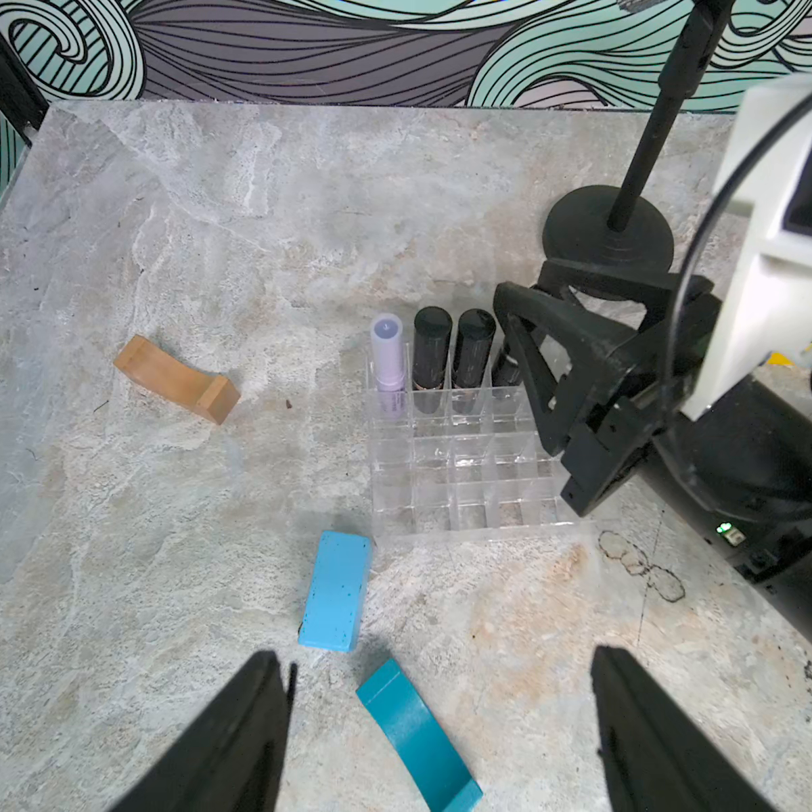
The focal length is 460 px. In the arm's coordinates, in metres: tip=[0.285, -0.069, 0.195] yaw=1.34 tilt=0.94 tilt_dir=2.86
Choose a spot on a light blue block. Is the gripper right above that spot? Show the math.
Light blue block: at (333, 610)
Where the gripper would land: (422, 664)
Gap right in the picture ≈ -0.049 m
Gap up in the picture ≈ 0.025 m
Picture right, in the arm's axes = (cos(yaw), sin(yaw)) = (cos(1.34), sin(1.34)) = (0.229, 0.973)
Picture up, in the arm's axes = (-sin(yaw), cos(yaw)) = (-0.973, 0.229)
Move = gap right × picture right + gap up × picture up = -0.049 × (0.229, 0.973) + 0.025 × (-0.973, 0.229) = (-0.036, -0.042) m
Goal = tip + move = (0.285, -0.069) + (-0.036, -0.042) = (0.249, -0.111) m
Length of the move = √((-0.036)² + (-0.042)²) = 0.055 m
Lined up (within 0.02 m)? 0.055 ≥ 0.02, so no
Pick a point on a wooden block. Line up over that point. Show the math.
Wooden block: at (202, 393)
Where the gripper would land: (422, 664)
Gap right in the picture ≈ -0.153 m
Gap up in the picture ≈ 0.156 m
Picture right, in the arm's axes = (cos(yaw), sin(yaw)) = (cos(1.34), sin(1.34)) = (0.229, 0.973)
Picture up, in the arm's axes = (-sin(yaw), cos(yaw)) = (-0.973, 0.229)
Move = gap right × picture right + gap up × picture up = -0.153 × (0.229, 0.973) + 0.156 × (-0.973, 0.229) = (-0.187, -0.113) m
Goal = tip + move = (0.285, -0.069) + (-0.187, -0.113) = (0.098, -0.182) m
Length of the move = √((-0.187)² + (-0.113)²) = 0.218 m
Lined up already (within 0.02 m)? 0.218 ≥ 0.02, so no
